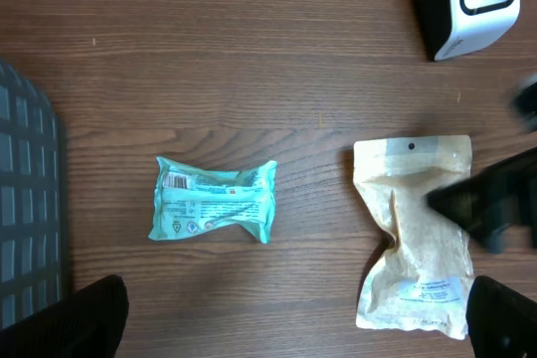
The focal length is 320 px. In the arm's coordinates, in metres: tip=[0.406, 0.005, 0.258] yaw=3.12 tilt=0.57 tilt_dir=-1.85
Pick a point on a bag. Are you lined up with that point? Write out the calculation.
Bag: pixel (418, 281)
Spot straight below the gripper: (254, 235)
Offset right in the image ≈ 0.177 m
Offset up in the image ≈ -0.051 m
Image right, in the arm's axes = (cos(yaw), sin(yaw)) = (cos(3.12), sin(3.12)) = (-1.000, 0.022)
Image up, in the arm's axes = (-sin(yaw), cos(yaw)) = (-0.022, -1.000)
Move = offset right × image right + offset up × image up = 0.177 × (-1.000, 0.022) + (-0.051) × (-0.022, -1.000) = (-0.176, 0.055) m
New position = tip + move = (0.406, 0.005) + (-0.176, 0.055) = (0.230, 0.060) m
Distance to move = √((-0.176)² + 0.055²) = 0.184 m
Lined up (within 0.02 m)? 0.184 ≥ 0.02, so no
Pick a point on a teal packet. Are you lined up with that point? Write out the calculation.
Teal packet: pixel (206, 200)
Spot straight below the gripper: (254, 235)
Offset right in the image ≈ -0.049 m
Offset up in the image ≈ 0.035 m
Image right, in the arm's axes = (cos(yaw), sin(yaw)) = (cos(3.12), sin(3.12)) = (-1.000, 0.022)
Image up, in the arm's axes = (-sin(yaw), cos(yaw)) = (-0.022, -1.000)
Move = offset right × image right + offset up × image up = -0.049 × (-1.000, 0.022) + 0.035 × (-0.022, -1.000) = (0.048, -0.036) m
New position = tip + move = (0.406, 0.005) + (0.048, -0.036) = (0.454, -0.031) m
Distance to move = √(0.048² + (-0.036)²) = 0.060 m
Lined up (within 0.02 m)? 0.060 ≥ 0.02, so no
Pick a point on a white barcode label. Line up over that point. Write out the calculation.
White barcode label: pixel (175, 180)
Spot straight below the gripper: (254, 235)
Offset right in the image ≈ -0.080 m
Offset up in the image ≈ 0.054 m
Image right, in the arm's axes = (cos(yaw), sin(yaw)) = (cos(3.12), sin(3.12)) = (-1.000, 0.022)
Image up, in the arm's axes = (-sin(yaw), cos(yaw)) = (-0.022, -1.000)
Move = offset right × image right + offset up × image up = -0.080 × (-1.000, 0.022) + 0.054 × (-0.022, -1.000) = (0.079, -0.056) m
New position = tip + move = (0.406, 0.005) + (0.079, -0.056) = (0.485, -0.051) m
Distance to move = √(0.079² + (-0.056)²) = 0.097 m
Lined up already (within 0.02 m)? 0.097 ≥ 0.02, so no
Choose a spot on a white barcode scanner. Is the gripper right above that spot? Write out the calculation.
White barcode scanner: pixel (464, 24)
Spot straight below the gripper: (254, 235)
Offset right in the image ≈ 0.219 m
Offset up in the image ≈ 0.228 m
Image right, in the arm's axes = (cos(yaw), sin(yaw)) = (cos(3.12), sin(3.12)) = (-1.000, 0.022)
Image up, in the arm's axes = (-sin(yaw), cos(yaw)) = (-0.022, -1.000)
Move = offset right × image right + offset up × image up = 0.219 × (-1.000, 0.022) + 0.228 × (-0.022, -1.000) = (-0.224, -0.223) m
New position = tip + move = (0.406, 0.005) + (-0.224, -0.223) = (0.182, -0.218) m
Distance to move = √((-0.224)² + (-0.223)²) = 0.316 m
Lined up (within 0.02 m)? 0.316 ≥ 0.02, so no
